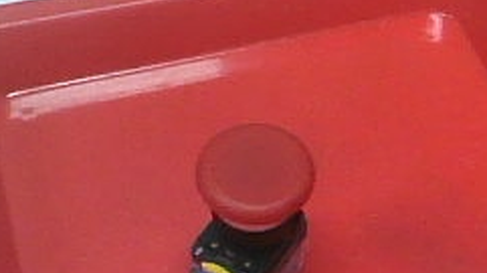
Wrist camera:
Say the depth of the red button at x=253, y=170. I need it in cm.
31.8
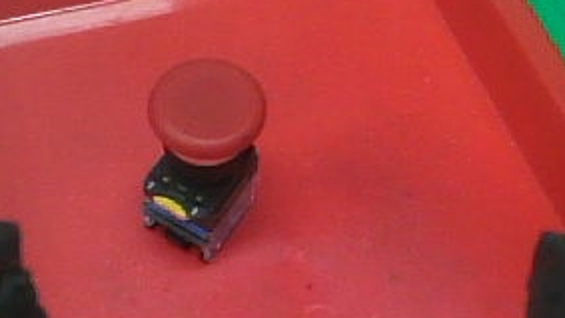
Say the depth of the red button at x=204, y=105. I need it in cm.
31.6
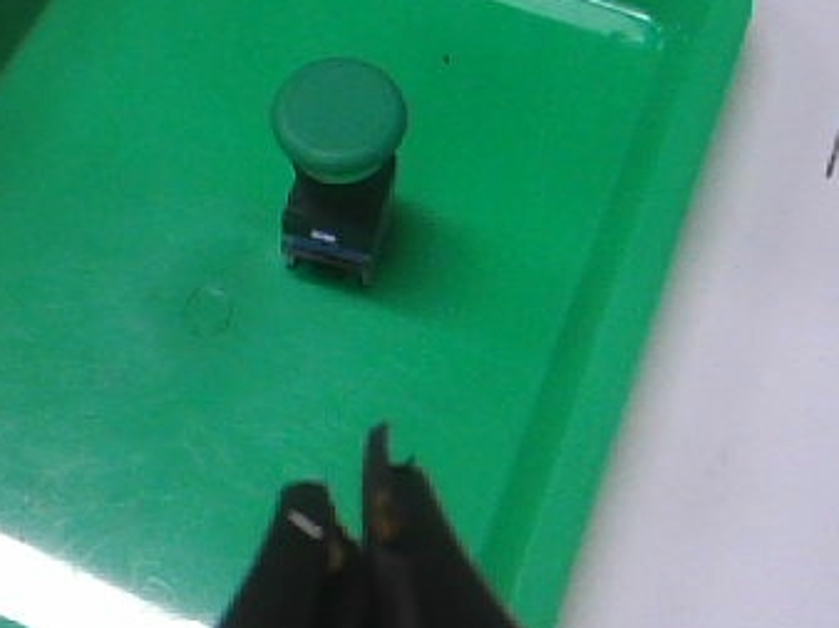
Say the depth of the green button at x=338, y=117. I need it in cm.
33.5
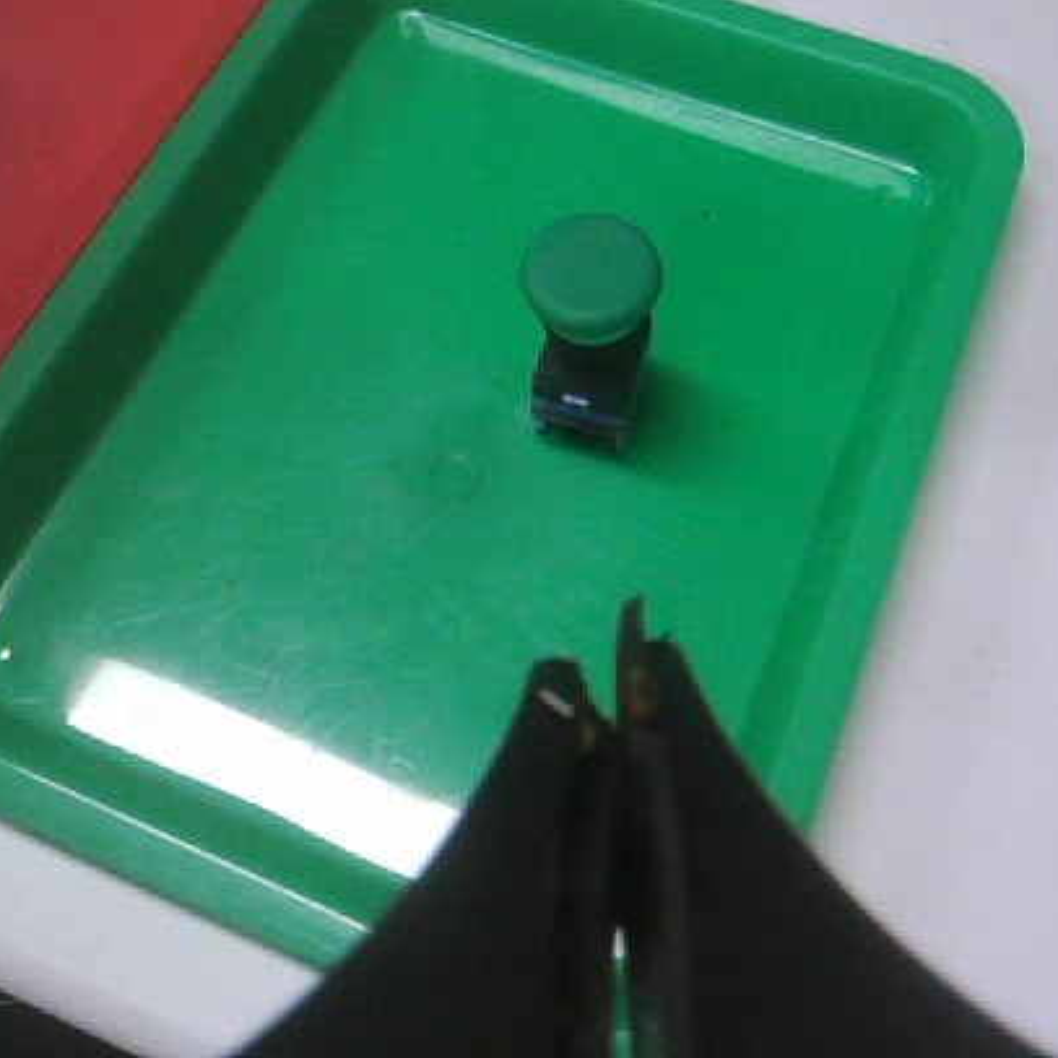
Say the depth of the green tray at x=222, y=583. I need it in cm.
37.3
